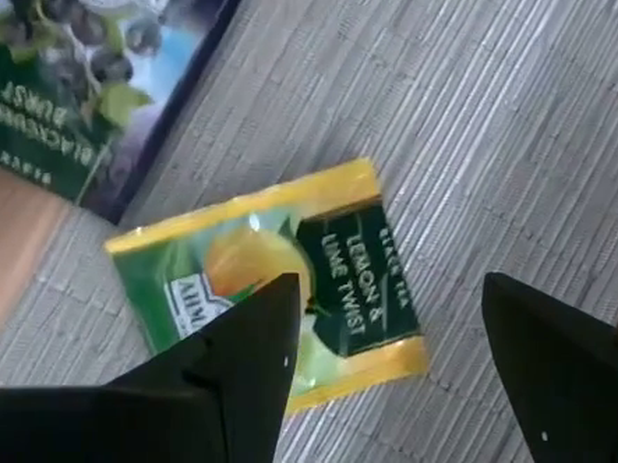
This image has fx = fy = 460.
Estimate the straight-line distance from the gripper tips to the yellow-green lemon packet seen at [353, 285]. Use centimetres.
Estimated at 2.7 centimetres.
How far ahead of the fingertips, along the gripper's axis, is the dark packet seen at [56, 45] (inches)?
1.2 inches along the approach axis.
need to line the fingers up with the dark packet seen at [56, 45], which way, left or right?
Going by the photo, left.
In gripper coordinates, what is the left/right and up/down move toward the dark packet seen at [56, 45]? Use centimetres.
The gripper should go 8.9 centimetres left and 5.6 centimetres up.
